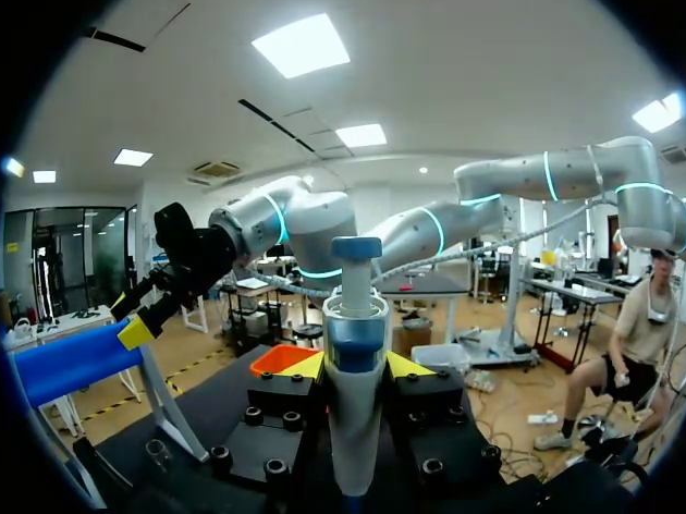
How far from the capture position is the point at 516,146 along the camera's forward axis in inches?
96.61

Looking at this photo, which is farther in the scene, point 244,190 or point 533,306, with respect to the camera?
point 244,190

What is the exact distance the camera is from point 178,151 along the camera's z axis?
251.9 centimetres

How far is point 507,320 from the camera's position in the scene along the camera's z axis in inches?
71.72

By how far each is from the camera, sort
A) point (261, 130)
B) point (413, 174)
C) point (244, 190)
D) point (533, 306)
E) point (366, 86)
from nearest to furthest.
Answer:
point (366, 86), point (261, 130), point (533, 306), point (413, 174), point (244, 190)

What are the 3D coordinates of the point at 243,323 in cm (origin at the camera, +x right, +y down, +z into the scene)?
(-102.3, 67.3, 214.0)

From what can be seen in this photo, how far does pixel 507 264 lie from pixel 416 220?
4690mm

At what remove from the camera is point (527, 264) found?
370.4cm

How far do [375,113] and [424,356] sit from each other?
2.571 m

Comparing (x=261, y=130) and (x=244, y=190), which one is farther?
(x=244, y=190)

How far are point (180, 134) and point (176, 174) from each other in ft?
5.682

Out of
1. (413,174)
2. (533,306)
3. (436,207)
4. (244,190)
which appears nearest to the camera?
(436,207)

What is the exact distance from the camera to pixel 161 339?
2.222m

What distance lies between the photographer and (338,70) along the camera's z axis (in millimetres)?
1502

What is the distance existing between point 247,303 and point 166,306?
119.14 inches

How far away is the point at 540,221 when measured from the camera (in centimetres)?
405.4

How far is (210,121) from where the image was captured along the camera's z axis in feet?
6.625

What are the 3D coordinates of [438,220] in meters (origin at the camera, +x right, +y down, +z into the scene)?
(0.171, -0.067, 0.389)

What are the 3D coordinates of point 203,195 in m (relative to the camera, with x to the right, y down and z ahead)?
(-3.302, -1.475, 4.603)

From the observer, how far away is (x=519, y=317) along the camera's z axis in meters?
2.680

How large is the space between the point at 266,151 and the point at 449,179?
12.386 ft

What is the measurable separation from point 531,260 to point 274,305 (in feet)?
17.040

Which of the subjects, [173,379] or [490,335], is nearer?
[173,379]
